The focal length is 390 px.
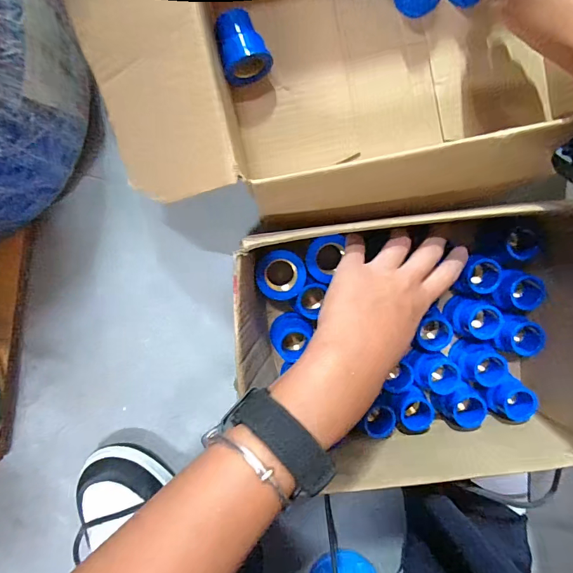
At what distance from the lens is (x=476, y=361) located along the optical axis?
370 millimetres

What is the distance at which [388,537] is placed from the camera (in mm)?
445

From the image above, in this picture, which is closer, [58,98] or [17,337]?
[58,98]

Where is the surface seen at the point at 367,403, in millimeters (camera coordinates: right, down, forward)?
(50, 72, 242)

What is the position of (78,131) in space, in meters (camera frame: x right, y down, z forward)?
(-0.173, -0.129, 0.323)

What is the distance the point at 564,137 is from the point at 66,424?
49.0cm

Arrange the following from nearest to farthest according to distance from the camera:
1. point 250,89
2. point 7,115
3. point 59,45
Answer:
point 7,115 → point 59,45 → point 250,89

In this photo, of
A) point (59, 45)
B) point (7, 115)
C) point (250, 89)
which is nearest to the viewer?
point (7, 115)

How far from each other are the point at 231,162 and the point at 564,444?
1.168ft

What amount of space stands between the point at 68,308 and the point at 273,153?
24.6 centimetres

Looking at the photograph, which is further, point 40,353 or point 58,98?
point 40,353

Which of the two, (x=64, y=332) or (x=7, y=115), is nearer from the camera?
(x=7, y=115)

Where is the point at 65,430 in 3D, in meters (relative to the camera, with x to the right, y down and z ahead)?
(-0.225, 0.147, 0.398)

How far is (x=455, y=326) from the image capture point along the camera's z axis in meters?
0.38

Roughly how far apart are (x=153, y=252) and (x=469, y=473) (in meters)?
0.37

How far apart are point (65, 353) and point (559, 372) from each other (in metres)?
0.47

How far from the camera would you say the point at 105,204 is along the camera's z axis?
358 millimetres

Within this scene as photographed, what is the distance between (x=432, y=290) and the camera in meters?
0.30

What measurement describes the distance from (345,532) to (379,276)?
34.0cm

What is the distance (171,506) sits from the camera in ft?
0.63

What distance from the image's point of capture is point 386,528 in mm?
448

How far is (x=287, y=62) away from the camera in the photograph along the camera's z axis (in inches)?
13.91

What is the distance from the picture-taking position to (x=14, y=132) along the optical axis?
0.27 meters
